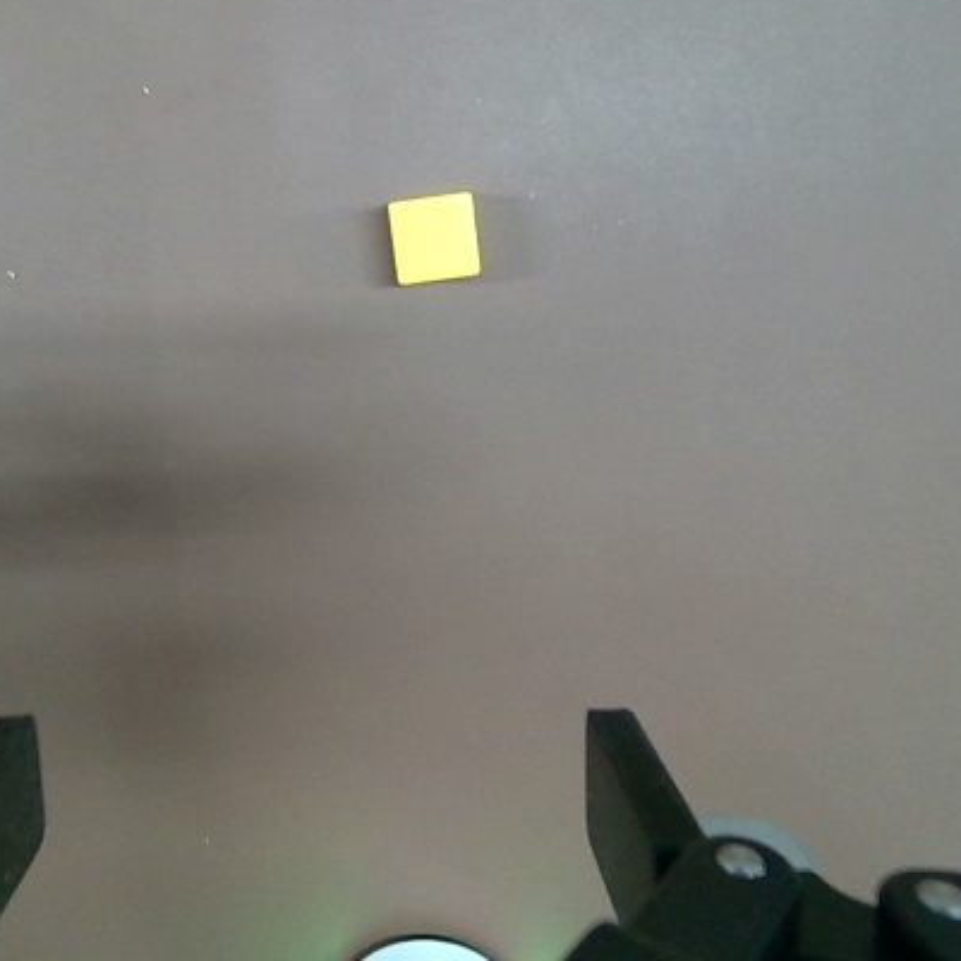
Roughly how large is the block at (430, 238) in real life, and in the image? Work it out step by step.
True size ≈ 4.8 cm
Edge pixels: (394, 244), (475, 232)
Size in the image = sqrt((475 - 394)^2 + (244 - 232)^2) = 82 px
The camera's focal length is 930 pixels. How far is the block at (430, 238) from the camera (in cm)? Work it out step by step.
Distance from the camera = focal length * true size / size in the image = 930 * 4.8 / 82 = 54.4 cm
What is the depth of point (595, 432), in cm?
61.5
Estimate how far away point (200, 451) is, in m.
0.635
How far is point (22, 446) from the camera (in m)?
0.642
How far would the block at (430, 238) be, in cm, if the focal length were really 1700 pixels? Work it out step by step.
Distance from the camera = focal length * true size / size in the image = 1700 * 4.8 / 82 = 99.5 cm
